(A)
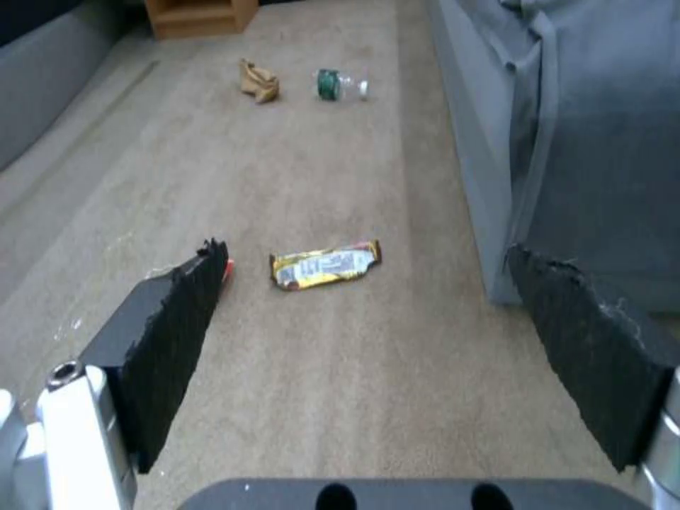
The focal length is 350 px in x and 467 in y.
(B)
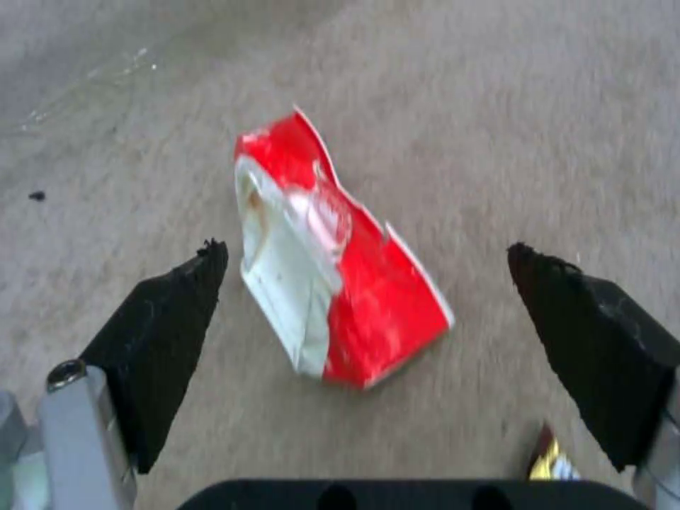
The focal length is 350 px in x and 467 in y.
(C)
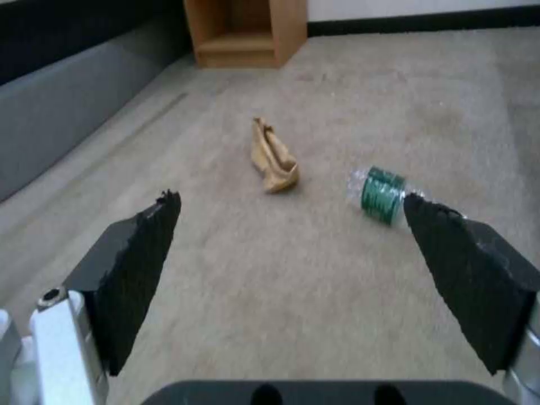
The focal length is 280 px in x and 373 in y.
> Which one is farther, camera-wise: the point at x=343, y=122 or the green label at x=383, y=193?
The point at x=343, y=122, by depth.
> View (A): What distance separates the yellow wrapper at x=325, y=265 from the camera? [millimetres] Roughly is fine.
Estimated at 628 mm.
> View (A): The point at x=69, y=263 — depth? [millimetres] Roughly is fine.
Somewhere near 709 mm.
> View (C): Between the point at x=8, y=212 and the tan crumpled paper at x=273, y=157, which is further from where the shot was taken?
That's the point at x=8, y=212.
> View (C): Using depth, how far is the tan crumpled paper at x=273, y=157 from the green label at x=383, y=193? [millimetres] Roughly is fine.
About 229 mm, straight-line.
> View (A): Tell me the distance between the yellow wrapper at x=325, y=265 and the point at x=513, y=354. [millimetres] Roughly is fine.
Around 322 mm, point to point.
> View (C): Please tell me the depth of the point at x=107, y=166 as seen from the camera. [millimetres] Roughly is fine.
That's 748 mm.
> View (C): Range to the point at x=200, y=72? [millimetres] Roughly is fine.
1161 mm, roughly.
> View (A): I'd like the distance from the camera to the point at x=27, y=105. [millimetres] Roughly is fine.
Approximately 1026 mm.
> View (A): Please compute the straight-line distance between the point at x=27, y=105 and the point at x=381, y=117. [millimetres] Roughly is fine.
About 1053 mm apart.
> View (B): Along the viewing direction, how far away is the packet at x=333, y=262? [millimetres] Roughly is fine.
It's 182 mm away.
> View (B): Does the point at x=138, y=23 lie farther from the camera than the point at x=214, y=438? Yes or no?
Yes.
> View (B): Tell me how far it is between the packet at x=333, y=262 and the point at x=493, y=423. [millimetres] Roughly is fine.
The distance is about 123 mm.
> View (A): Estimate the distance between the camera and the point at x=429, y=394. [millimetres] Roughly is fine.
Close to 481 mm.
